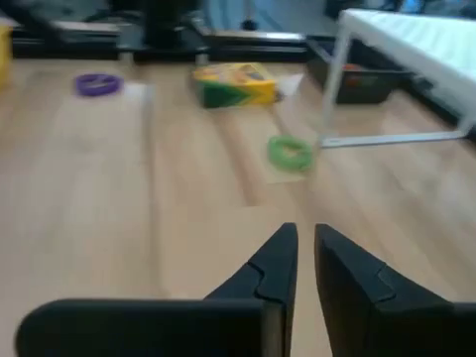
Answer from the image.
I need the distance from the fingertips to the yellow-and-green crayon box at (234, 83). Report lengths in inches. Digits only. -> 12.6
